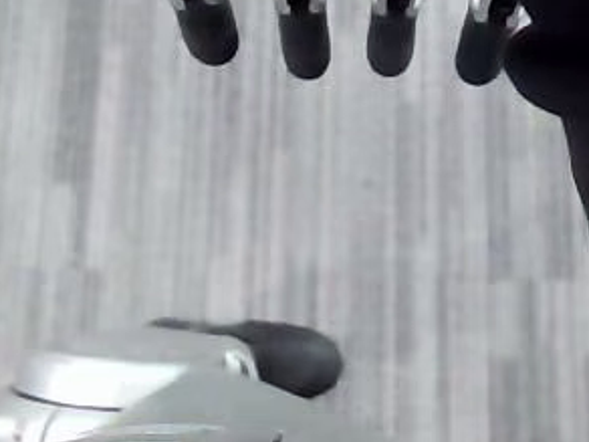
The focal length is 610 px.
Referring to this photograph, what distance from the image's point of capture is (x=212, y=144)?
647mm

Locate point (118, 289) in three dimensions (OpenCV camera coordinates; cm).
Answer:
(-17.1, 6.7, 62.1)

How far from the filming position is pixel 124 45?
64.7 cm

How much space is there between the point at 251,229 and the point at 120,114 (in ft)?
0.583

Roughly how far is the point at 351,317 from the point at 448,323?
11.0 centimetres

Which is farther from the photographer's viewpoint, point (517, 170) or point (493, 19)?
point (517, 170)

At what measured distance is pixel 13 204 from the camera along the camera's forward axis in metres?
0.619

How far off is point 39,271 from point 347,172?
32.4cm

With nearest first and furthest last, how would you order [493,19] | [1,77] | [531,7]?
[531,7], [493,19], [1,77]

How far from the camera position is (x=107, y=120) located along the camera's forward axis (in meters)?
0.637

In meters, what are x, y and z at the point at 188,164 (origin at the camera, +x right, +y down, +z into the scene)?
(-0.107, -0.059, 0.642)

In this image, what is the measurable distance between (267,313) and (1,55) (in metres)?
0.370

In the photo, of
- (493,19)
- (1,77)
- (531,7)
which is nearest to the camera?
(531,7)

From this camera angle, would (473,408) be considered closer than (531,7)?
No

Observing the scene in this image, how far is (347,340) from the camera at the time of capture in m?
0.643

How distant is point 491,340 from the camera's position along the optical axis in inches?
26.14

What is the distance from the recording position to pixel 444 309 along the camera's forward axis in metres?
0.660

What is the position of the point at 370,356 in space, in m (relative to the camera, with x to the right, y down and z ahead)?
(0.083, 0.144, 0.645)

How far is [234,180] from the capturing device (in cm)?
64.5

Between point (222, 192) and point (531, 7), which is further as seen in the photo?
point (222, 192)

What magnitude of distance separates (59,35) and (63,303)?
27.0cm

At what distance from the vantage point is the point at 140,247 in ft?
2.059

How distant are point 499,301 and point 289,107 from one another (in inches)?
12.60
